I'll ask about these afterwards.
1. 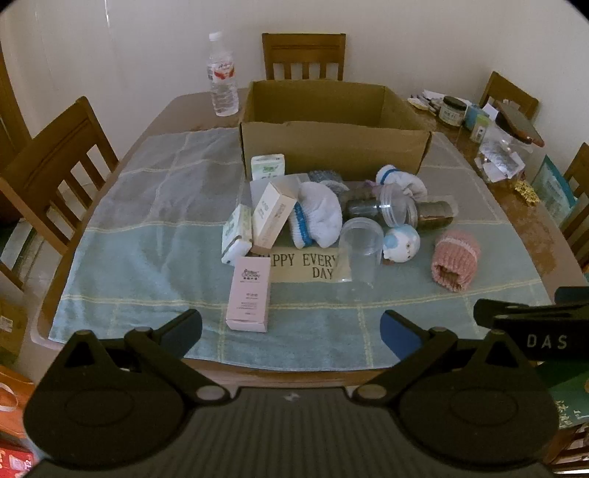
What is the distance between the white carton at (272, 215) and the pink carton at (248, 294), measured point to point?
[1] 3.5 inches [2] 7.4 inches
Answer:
1
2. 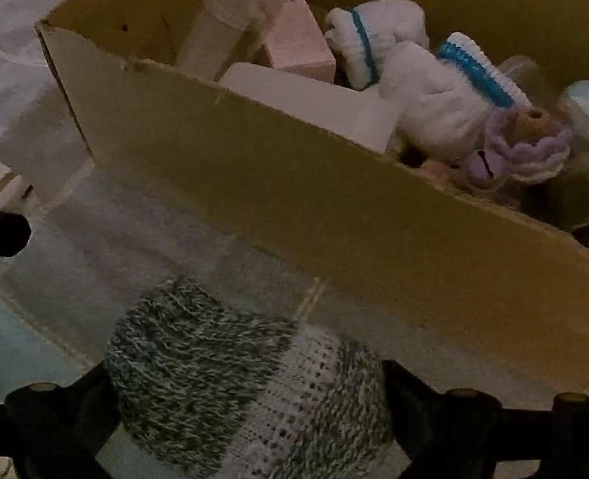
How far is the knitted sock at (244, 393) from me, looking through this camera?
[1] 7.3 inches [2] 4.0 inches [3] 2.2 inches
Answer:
2
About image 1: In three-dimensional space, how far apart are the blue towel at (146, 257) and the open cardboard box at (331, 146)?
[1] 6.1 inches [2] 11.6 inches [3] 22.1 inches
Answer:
2
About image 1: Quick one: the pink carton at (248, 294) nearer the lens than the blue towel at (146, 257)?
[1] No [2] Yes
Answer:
2
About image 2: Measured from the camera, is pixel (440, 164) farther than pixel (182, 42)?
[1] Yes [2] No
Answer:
2
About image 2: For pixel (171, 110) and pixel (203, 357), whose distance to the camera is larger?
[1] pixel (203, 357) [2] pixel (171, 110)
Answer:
2
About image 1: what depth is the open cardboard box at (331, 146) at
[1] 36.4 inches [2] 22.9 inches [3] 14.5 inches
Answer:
3
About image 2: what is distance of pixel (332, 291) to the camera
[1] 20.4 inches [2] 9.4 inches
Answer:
2
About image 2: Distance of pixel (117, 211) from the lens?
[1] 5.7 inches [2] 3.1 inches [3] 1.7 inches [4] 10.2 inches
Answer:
4
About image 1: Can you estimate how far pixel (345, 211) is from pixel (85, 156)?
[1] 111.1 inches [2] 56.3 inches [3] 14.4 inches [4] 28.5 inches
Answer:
4
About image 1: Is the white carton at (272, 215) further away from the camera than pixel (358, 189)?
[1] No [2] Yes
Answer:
1
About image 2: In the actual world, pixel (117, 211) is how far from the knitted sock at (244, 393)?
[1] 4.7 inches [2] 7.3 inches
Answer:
2
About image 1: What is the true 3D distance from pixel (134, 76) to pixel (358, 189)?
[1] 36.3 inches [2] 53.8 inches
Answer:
2
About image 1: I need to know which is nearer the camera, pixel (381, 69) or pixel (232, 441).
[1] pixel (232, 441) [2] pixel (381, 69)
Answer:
1
